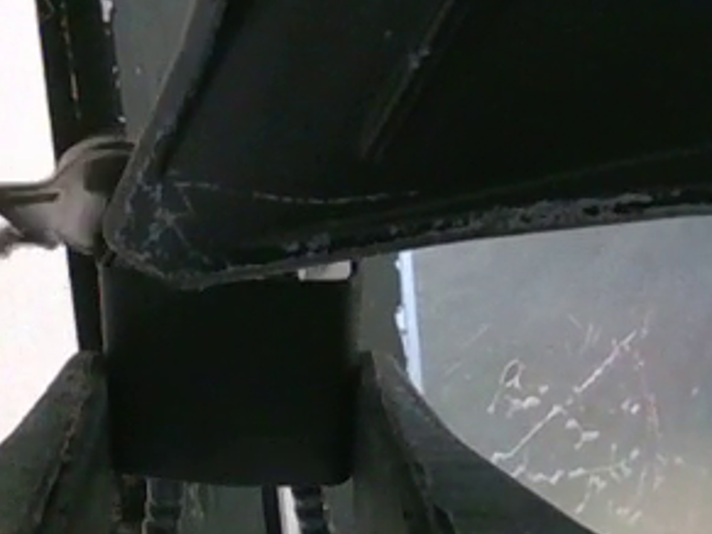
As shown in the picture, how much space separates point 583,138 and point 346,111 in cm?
2.3

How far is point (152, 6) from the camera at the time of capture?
1.069 feet

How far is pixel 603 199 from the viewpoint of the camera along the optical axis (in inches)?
3.89

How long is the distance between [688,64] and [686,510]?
0.575 meters

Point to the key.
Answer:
(1, 206)

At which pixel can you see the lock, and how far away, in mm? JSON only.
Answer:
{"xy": [228, 368], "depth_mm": 131}

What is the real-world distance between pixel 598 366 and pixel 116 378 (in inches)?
16.97

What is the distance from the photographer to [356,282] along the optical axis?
0.137 metres

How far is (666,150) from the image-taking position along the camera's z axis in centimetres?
9.4

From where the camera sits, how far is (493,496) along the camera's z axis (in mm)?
96

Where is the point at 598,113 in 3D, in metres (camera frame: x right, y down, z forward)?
(0.021, -0.013, 0.094)

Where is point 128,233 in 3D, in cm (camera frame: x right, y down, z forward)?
(-2.8, -0.4, 12.6)

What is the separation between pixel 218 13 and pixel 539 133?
1.29 inches

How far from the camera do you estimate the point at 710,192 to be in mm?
94

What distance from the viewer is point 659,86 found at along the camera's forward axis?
0.298 ft

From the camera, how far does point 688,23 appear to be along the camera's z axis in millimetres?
87

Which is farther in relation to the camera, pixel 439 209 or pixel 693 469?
pixel 693 469
